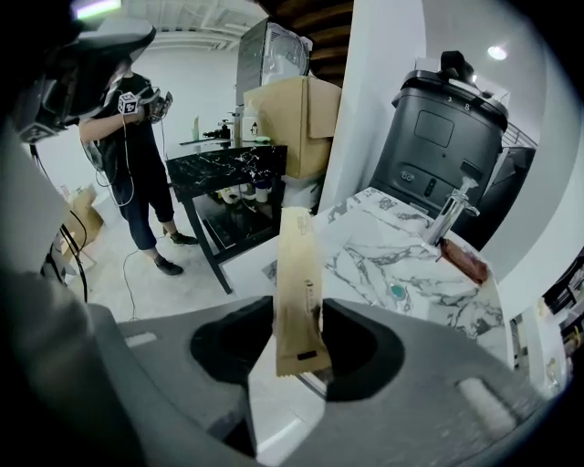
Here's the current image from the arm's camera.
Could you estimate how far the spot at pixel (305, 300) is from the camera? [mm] 99 mm
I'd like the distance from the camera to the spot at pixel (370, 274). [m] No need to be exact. 0.31 m
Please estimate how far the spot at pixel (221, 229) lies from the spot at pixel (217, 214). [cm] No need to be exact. 19 cm
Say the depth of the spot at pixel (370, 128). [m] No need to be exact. 0.64 m
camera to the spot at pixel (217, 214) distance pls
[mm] 921 mm
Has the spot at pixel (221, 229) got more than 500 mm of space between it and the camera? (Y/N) Y
